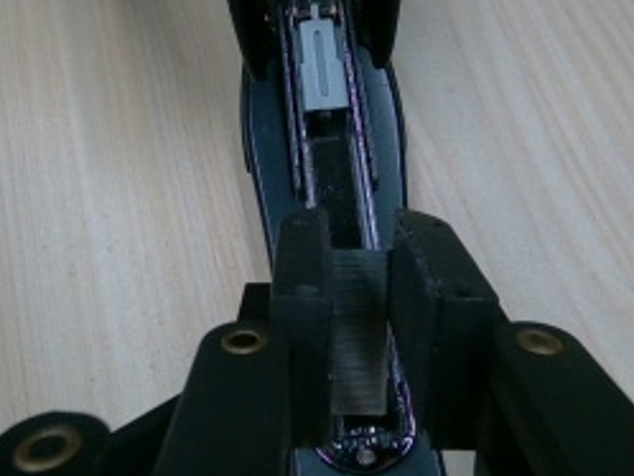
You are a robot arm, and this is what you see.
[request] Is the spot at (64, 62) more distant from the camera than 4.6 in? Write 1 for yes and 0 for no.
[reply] 1
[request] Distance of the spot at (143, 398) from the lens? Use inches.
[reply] 6.7 in
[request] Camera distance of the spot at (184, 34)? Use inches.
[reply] 8.1 in
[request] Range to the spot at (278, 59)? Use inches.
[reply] 6.4 in
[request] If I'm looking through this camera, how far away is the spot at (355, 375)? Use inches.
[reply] 4.3 in
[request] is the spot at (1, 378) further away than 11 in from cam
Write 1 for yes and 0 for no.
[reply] 0
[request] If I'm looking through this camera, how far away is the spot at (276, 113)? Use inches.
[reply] 6.9 in
